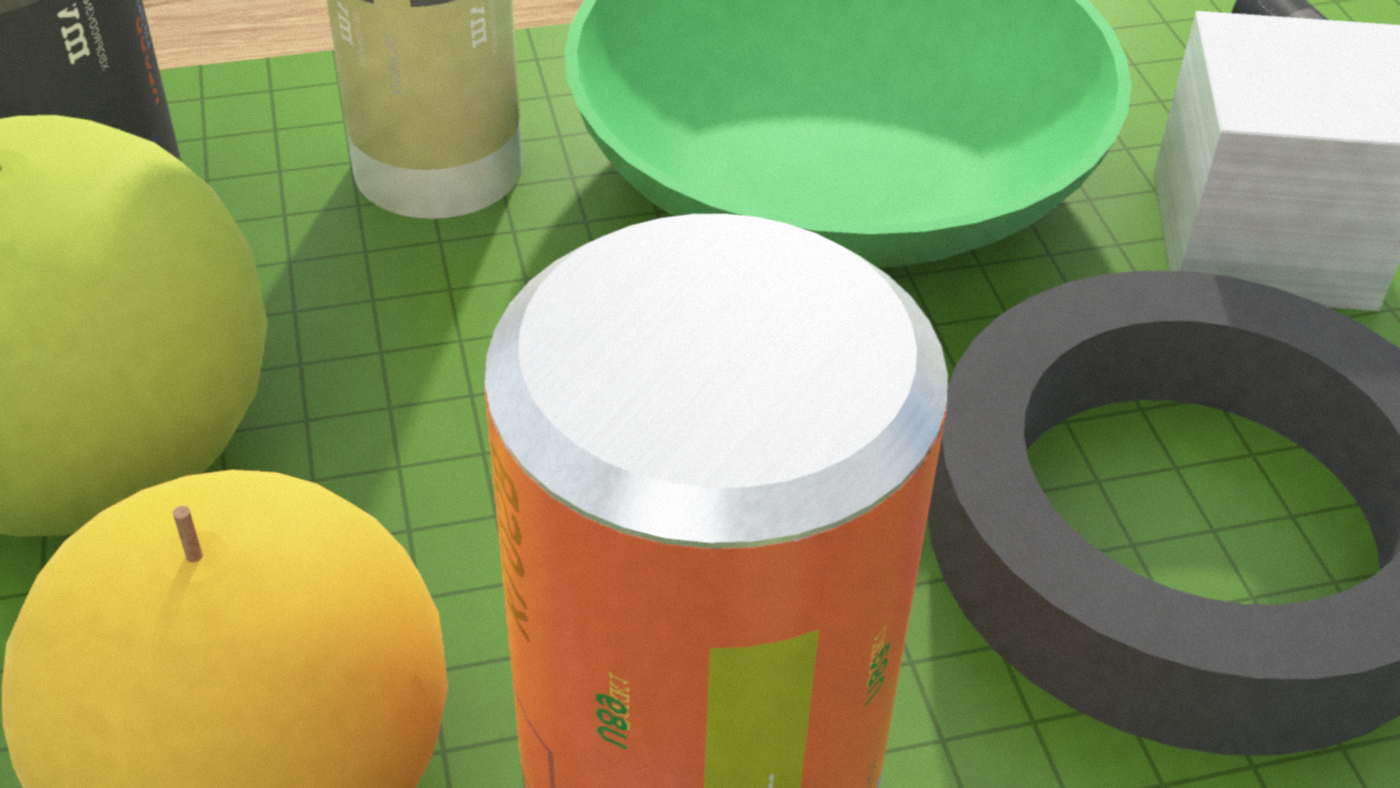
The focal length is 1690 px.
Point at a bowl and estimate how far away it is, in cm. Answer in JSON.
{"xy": [853, 112], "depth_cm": 44.4}
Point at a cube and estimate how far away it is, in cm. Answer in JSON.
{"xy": [1286, 156], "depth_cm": 37.0}
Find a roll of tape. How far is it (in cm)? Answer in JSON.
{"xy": [1127, 619], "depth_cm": 30.2}
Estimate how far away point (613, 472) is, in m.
0.177
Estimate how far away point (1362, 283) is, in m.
0.393
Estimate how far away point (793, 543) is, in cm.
17.7
